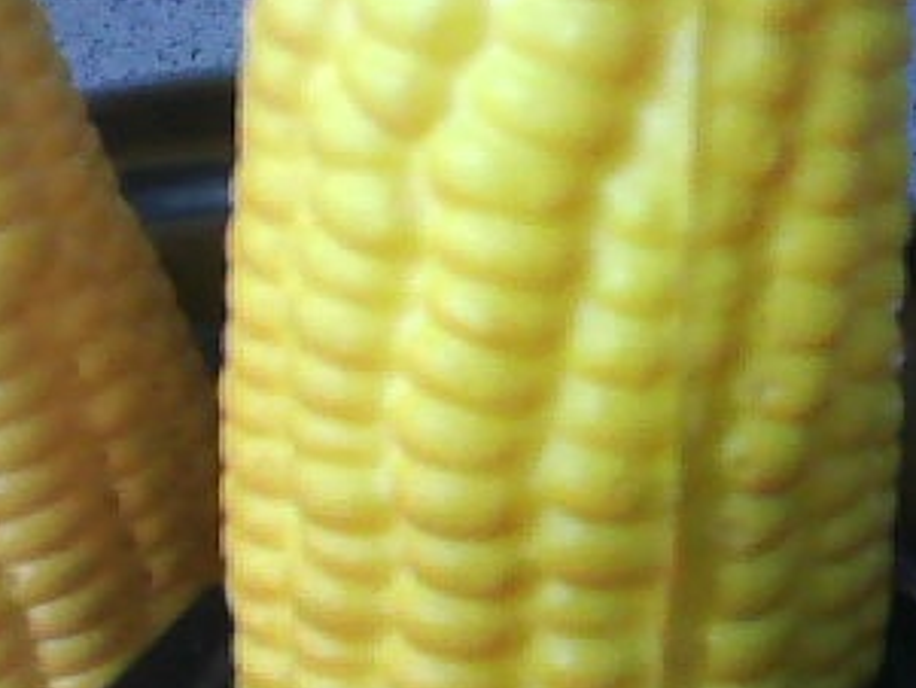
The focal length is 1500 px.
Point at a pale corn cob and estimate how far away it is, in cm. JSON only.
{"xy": [570, 242], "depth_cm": 8.1}
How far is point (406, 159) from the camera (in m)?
0.082
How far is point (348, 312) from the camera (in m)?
0.085
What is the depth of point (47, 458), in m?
0.105
